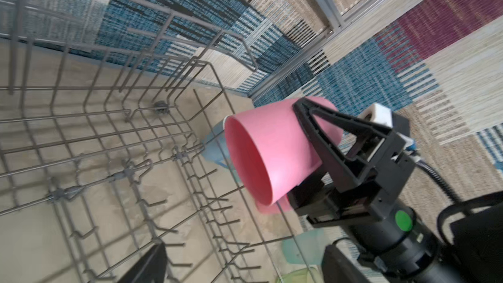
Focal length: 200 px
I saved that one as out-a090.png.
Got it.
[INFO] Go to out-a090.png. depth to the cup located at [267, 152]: 16.0 cm
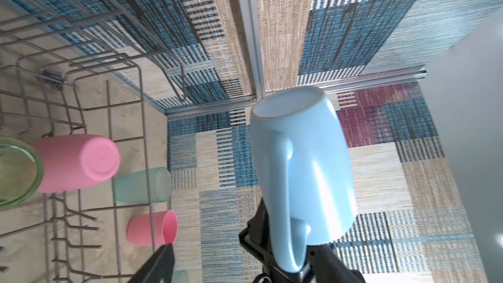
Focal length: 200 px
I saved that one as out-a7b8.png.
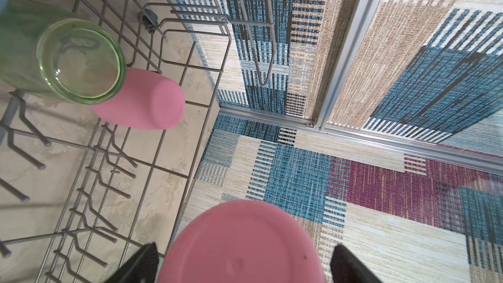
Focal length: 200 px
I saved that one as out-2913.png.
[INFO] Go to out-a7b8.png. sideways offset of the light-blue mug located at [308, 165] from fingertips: Right 4.6 cm
